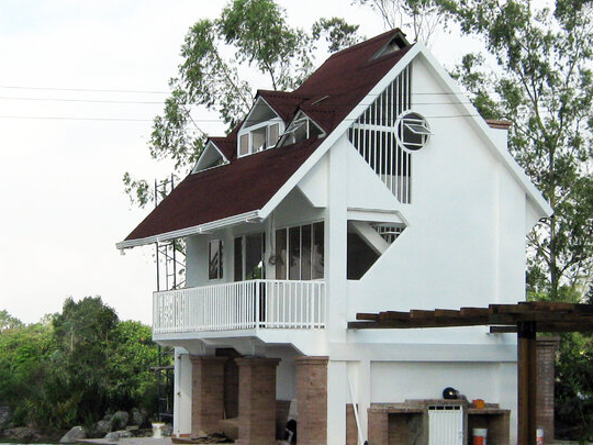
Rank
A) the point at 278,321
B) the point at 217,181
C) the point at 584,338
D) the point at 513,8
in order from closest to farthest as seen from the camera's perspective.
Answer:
the point at 278,321, the point at 217,181, the point at 513,8, the point at 584,338

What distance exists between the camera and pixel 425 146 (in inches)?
1024

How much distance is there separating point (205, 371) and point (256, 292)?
4.46 m

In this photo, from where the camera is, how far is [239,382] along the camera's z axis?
2643 cm

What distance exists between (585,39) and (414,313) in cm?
1756

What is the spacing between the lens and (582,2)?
35.1m

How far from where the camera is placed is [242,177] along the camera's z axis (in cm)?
2688

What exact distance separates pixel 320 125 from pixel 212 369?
22.2ft

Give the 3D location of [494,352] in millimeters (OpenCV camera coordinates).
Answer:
(4335, 2845, 25962)

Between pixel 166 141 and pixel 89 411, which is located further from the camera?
pixel 166 141

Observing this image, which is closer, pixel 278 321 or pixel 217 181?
pixel 278 321

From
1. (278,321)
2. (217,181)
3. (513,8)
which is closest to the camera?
(278,321)

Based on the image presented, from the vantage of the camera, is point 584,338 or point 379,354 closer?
point 379,354

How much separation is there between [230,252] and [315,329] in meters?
5.08

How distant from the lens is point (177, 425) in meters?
28.8

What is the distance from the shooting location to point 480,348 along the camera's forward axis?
2579 cm

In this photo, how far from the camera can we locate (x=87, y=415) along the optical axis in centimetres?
3130

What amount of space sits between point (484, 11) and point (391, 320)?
16.9m

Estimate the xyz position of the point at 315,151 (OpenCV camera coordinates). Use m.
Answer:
(0.38, -1.45, 24.08)

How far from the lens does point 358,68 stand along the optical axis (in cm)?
2779

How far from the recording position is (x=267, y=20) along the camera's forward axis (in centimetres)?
3692

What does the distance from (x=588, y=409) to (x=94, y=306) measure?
2885 cm

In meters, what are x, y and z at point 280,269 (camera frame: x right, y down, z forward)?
(-0.36, 1.06, 26.41)
